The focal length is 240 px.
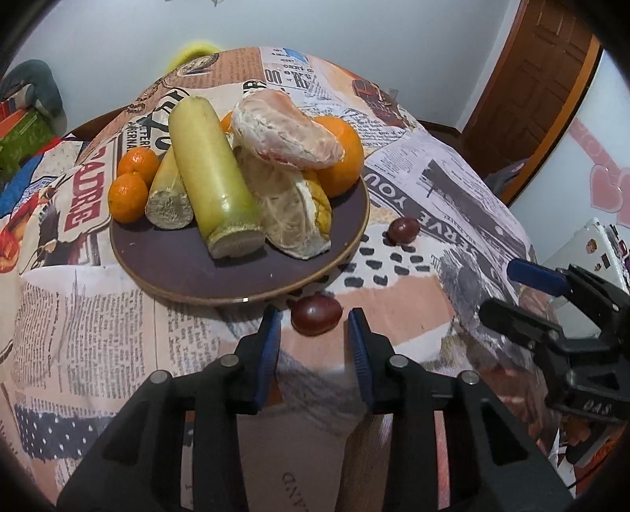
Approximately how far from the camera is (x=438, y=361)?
121mm

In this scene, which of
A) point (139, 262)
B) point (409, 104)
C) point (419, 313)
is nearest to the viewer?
point (139, 262)

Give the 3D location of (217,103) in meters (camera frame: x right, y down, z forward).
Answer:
(-0.141, -0.216, 0.279)

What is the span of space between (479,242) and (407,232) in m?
0.100

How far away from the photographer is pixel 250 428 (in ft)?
0.301

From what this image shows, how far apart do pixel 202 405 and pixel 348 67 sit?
1652 millimetres

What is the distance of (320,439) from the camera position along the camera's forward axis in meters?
0.091

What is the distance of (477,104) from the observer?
4.751 feet

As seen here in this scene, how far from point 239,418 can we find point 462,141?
244.6 centimetres

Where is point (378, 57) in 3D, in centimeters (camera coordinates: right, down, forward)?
(40.1, -125.6, 112.8)

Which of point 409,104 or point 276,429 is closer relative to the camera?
point 276,429

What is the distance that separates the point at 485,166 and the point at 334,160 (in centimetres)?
220.1

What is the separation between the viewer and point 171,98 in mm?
258

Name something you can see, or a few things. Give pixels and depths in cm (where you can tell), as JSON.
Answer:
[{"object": "wooden door", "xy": [531, 86]}, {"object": "dark round plate", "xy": [177, 271], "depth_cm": 12.2}]

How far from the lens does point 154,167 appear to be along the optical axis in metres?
0.142

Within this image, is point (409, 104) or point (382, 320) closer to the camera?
point (382, 320)

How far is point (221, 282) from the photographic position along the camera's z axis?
12.0cm

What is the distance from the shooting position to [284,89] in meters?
0.346
